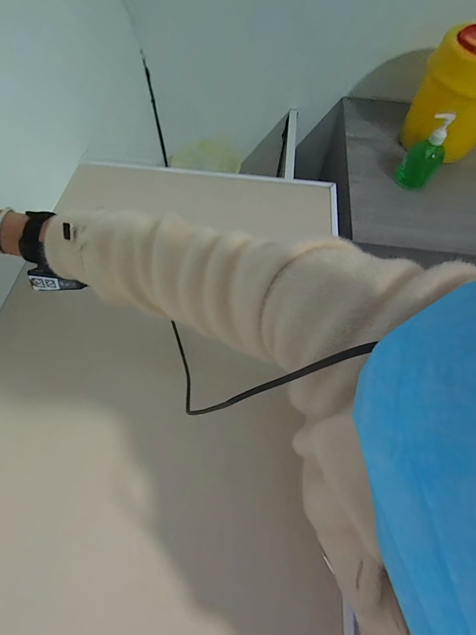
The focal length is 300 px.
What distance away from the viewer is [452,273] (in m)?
0.193

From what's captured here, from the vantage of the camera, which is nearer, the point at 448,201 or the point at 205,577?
the point at 205,577

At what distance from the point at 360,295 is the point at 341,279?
0.019m

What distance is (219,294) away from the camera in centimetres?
25.8

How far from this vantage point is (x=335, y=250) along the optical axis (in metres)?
0.238

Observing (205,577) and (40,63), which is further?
(40,63)

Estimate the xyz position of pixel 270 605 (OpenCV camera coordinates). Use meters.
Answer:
(0.040, 0.350, 0.368)

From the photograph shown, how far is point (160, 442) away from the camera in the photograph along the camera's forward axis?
46.3cm

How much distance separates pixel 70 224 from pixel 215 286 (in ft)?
0.629

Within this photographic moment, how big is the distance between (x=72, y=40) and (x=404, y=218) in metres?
0.965

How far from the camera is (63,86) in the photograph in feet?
2.928

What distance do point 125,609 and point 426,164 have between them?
1039mm

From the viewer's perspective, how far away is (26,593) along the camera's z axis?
0.418 m

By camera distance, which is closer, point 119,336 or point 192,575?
point 192,575

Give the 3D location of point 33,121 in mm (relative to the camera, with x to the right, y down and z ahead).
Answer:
(-639, -613, 947)

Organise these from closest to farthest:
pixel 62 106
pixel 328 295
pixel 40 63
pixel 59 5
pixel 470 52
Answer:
1. pixel 328 295
2. pixel 470 52
3. pixel 59 5
4. pixel 40 63
5. pixel 62 106

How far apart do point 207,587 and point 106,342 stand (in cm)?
49.2

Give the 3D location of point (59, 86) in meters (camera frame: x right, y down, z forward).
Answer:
(-0.525, -0.680, 0.888)

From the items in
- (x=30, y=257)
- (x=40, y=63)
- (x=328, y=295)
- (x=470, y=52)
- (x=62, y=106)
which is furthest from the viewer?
(x=62, y=106)

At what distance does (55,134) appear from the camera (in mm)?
995

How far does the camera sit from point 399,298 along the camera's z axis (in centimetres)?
18.3

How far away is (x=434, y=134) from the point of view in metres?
0.664

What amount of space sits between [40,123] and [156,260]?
102.4 cm
